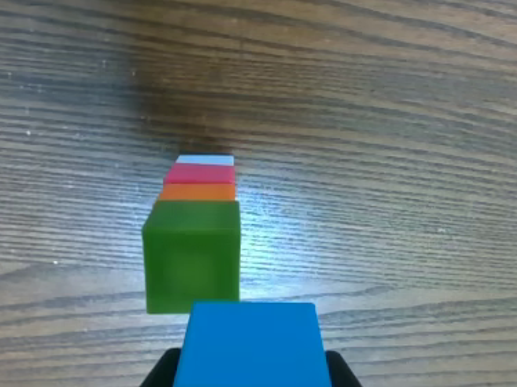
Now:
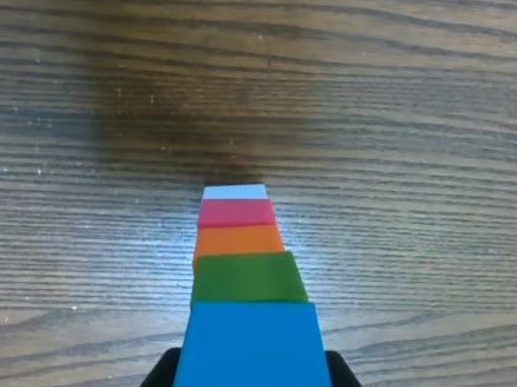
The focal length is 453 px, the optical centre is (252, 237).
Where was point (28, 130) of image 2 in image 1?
[20, 94]
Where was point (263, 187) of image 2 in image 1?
[232, 158]
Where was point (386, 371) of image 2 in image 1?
[341, 338]
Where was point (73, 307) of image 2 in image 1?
[55, 262]
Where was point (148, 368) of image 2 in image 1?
[121, 323]
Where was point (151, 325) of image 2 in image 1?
[125, 283]
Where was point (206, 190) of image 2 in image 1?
[179, 157]
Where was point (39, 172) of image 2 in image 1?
[28, 133]
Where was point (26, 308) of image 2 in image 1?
[11, 260]
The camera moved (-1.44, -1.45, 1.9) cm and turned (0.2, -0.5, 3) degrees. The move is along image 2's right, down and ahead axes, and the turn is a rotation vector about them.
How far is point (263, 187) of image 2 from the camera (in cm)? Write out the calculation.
Match in image 1: (232, 158)
Lens distortion: small
Without the rotation = (232, 158) rotated by (-0.2, 0.5, -3) degrees = (232, 161)
Shift in x = 232 - 263 = -31 px
Pixels from centre = 232 - 252 = -20 px
Depth = (focal length * move right - pixels from centre * move ahead) / shift = (453 * (-1.44) - (-20) * 1.9) / (-31) = (-652.32 - (-38)) / (-31) = -614.32 / (-31) = 19.8 cm
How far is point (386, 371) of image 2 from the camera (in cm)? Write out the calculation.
Match in image 1: (341, 338)
Lens distortion: small
Without the rotation = (341, 338) rotated by (-0.2, 0.5, -3) degrees = (350, 335)
Shift in x = 350 - 386 = -36 px
Pixels from centre = 350 - 252 = 98 px
Depth = (focal length * move right - pixels from centre * move ahead) / shift = (453 * (-1.44) - 98 * 1.9) / (-36) = (-652.32 - 186.2) / (-36) = -838.52 / (-36) = 23.3 cm
